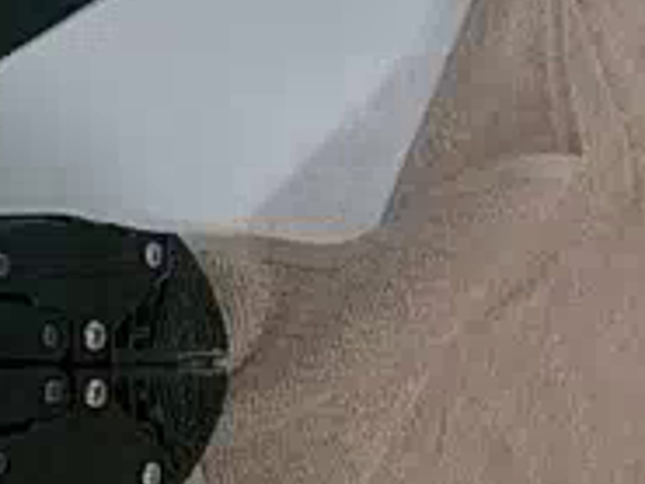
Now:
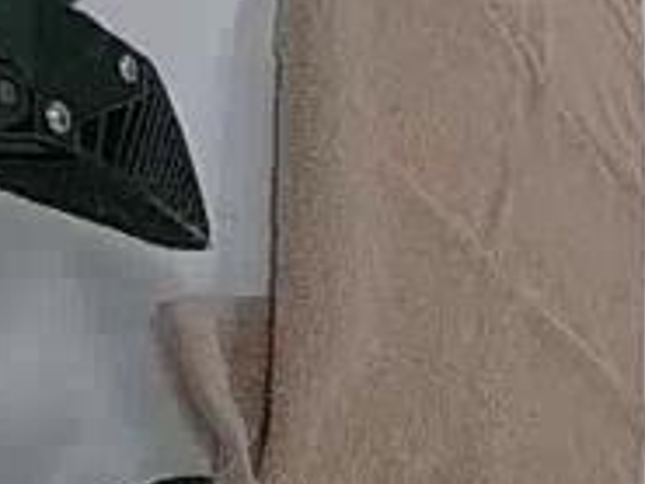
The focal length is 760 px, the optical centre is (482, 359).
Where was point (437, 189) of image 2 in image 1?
[387, 428]
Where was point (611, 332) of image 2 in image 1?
out of view
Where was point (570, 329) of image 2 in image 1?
out of view
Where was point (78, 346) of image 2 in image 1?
out of view
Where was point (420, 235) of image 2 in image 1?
out of view
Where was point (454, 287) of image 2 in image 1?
out of view
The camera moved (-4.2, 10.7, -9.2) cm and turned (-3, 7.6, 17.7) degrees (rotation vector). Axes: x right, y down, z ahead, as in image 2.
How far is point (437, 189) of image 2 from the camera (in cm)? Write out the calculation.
In image 1: (387, 428)
Lens distortion: small
With the camera's turn undone = (387, 428) rotated by (3, -7.6, -17.7) degrees = (305, 432)
Shift in y = 432 - 189 = 243 px
Pixels from centre = 432 - 359 = 73 px
Depth = (focal length * move down - pixels from centre * move ahead) / shift = (760 * 10.7 - 73 * (-9.2)) / 243 = (8132 - (-671.6)) / 243 = 8803.6 / 243 = 36.2 cm
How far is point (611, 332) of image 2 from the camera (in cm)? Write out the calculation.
In image 1: out of view, so can't triangulate
Estimated depth ~ 48.4 cm
